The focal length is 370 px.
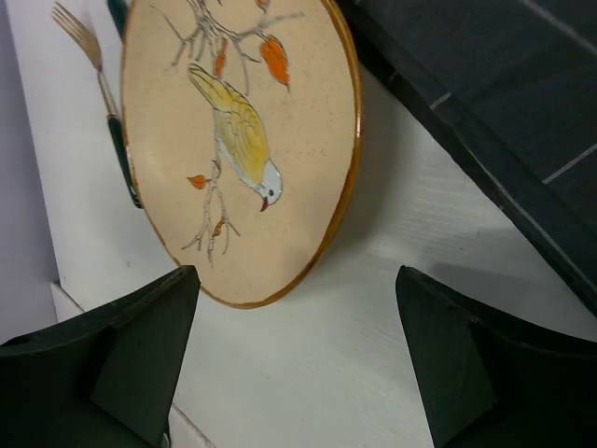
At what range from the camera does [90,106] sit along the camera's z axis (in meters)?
0.360

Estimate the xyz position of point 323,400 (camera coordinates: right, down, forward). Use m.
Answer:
(0.017, 0.107, 0.219)

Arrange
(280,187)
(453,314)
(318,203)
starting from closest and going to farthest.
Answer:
1. (453,314)
2. (318,203)
3. (280,187)

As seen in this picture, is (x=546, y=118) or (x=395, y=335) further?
(x=395, y=335)

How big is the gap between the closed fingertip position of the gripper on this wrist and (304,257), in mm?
31

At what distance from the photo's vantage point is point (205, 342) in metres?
0.303

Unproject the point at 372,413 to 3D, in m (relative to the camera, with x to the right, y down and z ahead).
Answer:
(0.041, 0.102, 0.194)

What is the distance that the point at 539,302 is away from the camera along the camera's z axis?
13.0cm

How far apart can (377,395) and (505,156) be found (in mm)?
133

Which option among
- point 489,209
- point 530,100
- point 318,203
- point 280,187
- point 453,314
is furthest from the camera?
point 280,187

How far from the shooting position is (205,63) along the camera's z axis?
0.212m

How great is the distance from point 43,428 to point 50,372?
1.1 cm

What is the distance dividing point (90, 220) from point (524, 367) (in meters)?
0.462

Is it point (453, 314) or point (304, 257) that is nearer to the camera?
point (453, 314)

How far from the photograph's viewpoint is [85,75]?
0.353 meters

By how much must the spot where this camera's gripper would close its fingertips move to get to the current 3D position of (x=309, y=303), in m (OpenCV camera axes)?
(0.008, 0.025, 0.060)

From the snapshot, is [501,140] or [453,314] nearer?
[453,314]

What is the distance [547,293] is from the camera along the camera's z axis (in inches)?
5.01

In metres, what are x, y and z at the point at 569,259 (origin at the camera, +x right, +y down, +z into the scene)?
(0.088, 0.012, 0.116)

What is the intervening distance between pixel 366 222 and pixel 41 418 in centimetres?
13.7

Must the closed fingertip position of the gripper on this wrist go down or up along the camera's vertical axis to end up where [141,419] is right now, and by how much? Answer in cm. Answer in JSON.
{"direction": "down", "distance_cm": 3.2}

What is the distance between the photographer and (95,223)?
0.421 meters

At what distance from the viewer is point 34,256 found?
0.604m

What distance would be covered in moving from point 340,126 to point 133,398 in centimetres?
12.0

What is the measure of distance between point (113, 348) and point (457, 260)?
0.124 m

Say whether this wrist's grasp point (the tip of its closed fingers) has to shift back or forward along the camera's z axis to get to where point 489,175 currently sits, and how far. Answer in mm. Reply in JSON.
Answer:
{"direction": "back", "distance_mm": 22}

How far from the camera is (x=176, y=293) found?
12.6cm
